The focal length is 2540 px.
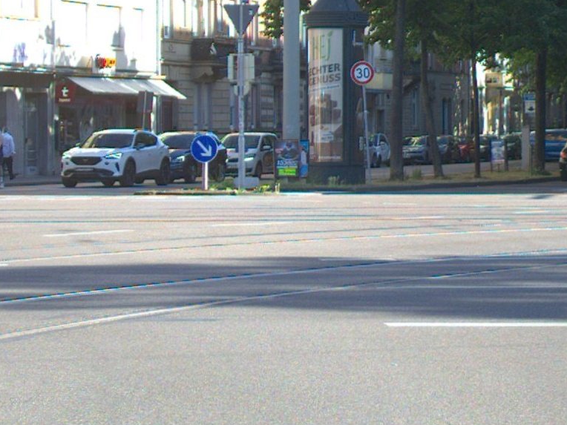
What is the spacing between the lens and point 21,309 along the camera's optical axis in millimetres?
18176

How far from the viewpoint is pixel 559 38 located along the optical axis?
258 ft

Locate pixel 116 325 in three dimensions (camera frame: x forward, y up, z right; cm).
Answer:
(1684, -74, -111)

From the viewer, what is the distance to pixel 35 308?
1819cm

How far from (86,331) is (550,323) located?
129 inches

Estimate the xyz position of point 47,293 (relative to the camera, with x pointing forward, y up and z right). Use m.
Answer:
(19.64, -0.62, -1.82)

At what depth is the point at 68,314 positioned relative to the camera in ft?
57.3

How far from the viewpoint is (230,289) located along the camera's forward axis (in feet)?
65.0

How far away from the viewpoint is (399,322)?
17.2 meters

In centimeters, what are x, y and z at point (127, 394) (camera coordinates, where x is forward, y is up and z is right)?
(1294, -92, -79)

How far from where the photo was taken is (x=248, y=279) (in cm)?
2129

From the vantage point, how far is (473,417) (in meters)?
12.3

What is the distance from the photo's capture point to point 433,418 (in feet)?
40.0
